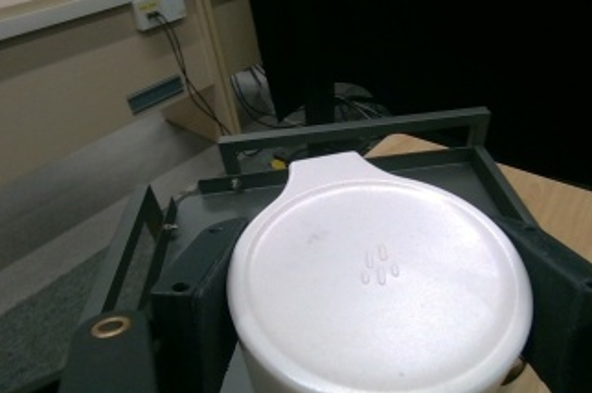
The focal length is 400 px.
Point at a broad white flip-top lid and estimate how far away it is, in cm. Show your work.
Location: (381, 291)
Endpoints: (241, 237), (518, 352)
Apparent size = √((518 - 241)² + (352 - 237)²) = 300 px
Actual size ≈ 5.8 cm
Distance from the camera = focal length × actual size / apparent size = 400 × 5.8 / 300 = 7.7 cm
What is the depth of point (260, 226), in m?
0.089
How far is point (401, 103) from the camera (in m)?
1.376
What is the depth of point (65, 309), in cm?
149.9
